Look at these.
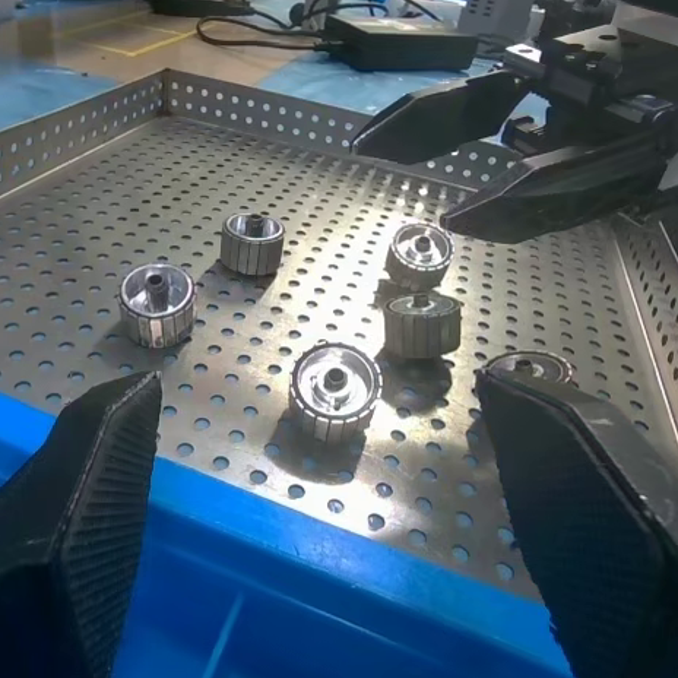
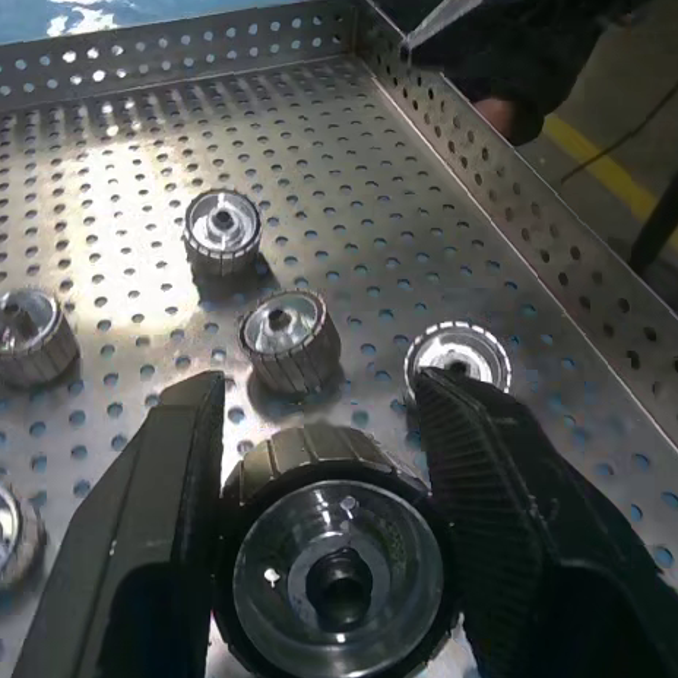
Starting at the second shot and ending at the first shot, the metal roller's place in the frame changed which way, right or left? Left
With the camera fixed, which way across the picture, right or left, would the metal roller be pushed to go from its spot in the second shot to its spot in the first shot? Left
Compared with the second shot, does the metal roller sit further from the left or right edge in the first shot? Right
